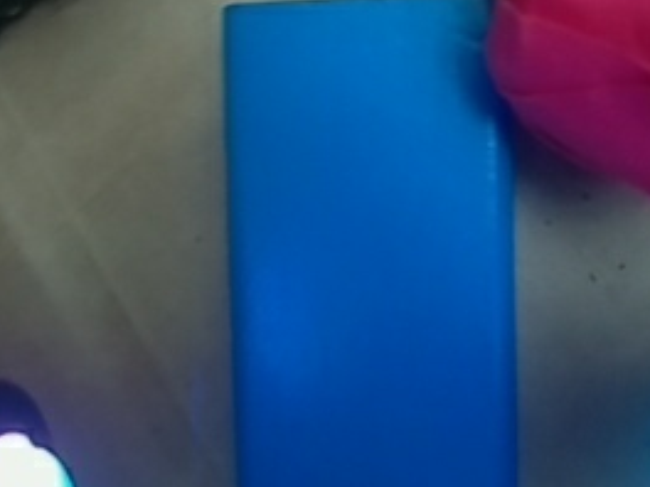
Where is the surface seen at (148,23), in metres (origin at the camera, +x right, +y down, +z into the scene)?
(-0.023, -0.028, 0.103)

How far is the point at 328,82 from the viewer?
0.085m

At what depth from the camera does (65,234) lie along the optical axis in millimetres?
108

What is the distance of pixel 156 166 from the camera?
0.346 ft

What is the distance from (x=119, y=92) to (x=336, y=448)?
5.2 centimetres

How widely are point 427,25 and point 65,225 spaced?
5.5cm

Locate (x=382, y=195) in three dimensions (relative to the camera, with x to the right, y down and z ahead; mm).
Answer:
(6, -5, 85)

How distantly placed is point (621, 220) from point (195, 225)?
0.053 meters

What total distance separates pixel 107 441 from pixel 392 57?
0.062 metres

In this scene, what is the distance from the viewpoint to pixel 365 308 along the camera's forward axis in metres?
0.087

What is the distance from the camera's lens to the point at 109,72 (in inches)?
4.12

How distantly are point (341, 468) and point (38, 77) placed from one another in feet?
0.206

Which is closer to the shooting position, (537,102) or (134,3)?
(537,102)

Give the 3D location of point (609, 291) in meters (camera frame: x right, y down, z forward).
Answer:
(0.034, 0.006, 0.097)

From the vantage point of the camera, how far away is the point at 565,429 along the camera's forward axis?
99 mm

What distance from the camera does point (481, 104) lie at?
8.2 cm

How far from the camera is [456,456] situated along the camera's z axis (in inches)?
3.43

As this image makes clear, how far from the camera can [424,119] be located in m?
0.083
